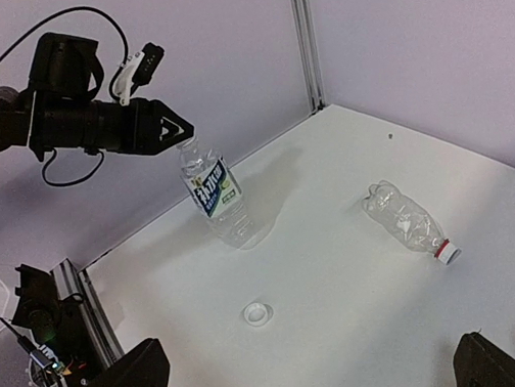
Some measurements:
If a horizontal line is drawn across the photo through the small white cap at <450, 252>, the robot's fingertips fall below it.
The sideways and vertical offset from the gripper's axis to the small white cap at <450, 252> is 199 millimetres right and 189 millimetres down.
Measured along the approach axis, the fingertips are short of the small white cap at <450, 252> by 304 millimetres.
